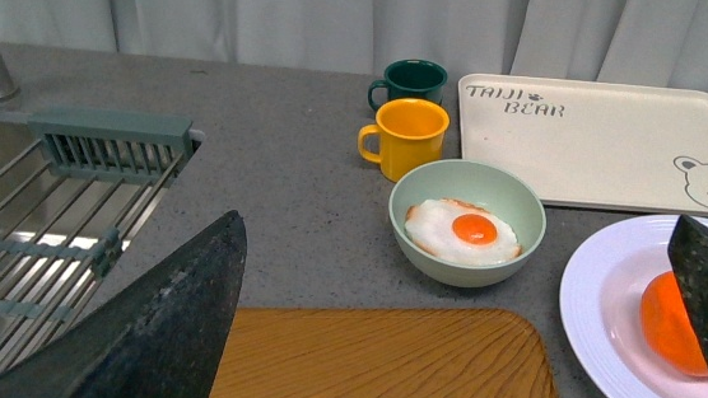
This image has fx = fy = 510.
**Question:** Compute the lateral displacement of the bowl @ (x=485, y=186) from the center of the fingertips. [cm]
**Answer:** Right 6.7 centimeters.

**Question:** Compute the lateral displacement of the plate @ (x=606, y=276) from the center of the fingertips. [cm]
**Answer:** Right 15.8 centimeters.

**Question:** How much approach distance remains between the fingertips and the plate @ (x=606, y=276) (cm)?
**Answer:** 22.8 centimeters.

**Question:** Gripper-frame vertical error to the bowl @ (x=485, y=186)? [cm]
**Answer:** Down 22.0 centimeters.

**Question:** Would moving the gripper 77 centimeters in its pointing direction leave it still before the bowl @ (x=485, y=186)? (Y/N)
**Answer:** N.

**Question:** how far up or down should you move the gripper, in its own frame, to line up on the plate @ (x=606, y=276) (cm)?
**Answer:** Down 24.5 centimeters.

